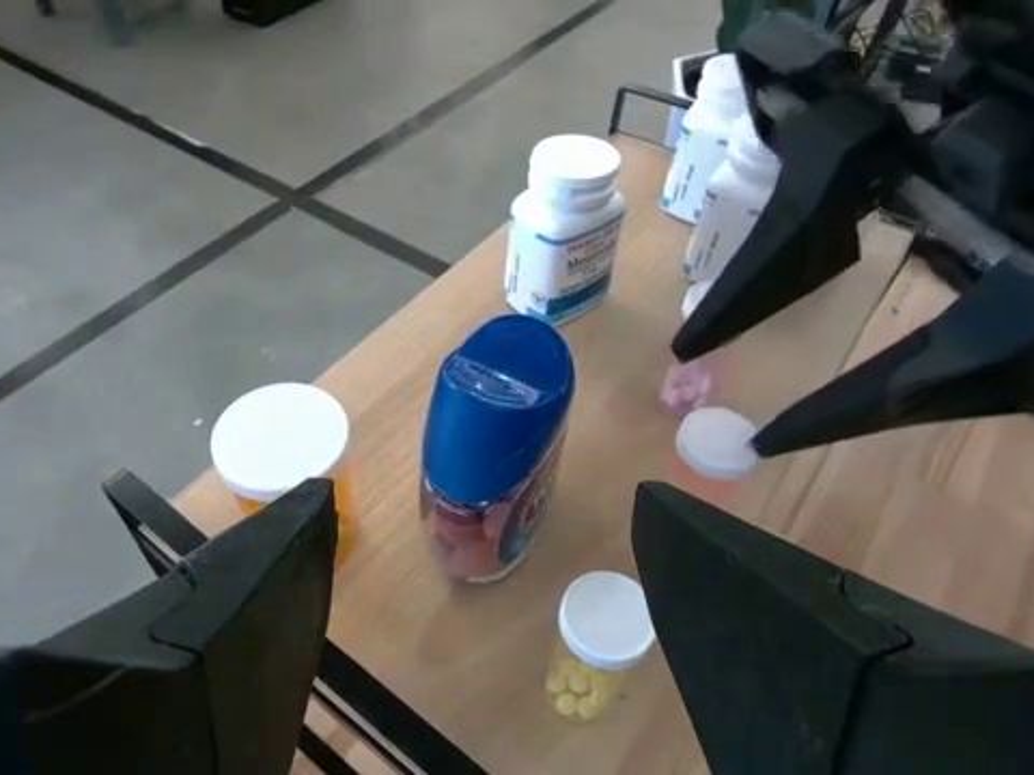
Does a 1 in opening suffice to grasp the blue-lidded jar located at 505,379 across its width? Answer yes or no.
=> no
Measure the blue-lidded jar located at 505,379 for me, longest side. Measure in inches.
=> 3.7 in
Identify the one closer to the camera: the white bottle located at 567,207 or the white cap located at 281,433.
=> the white cap
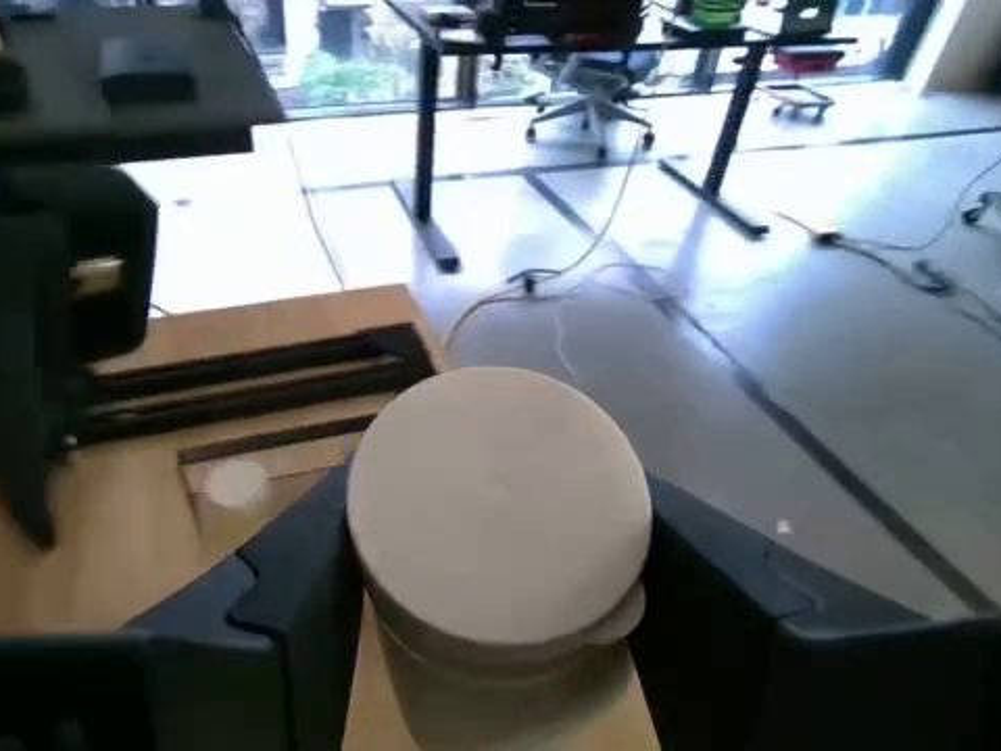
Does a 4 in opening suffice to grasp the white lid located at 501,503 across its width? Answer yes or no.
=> yes
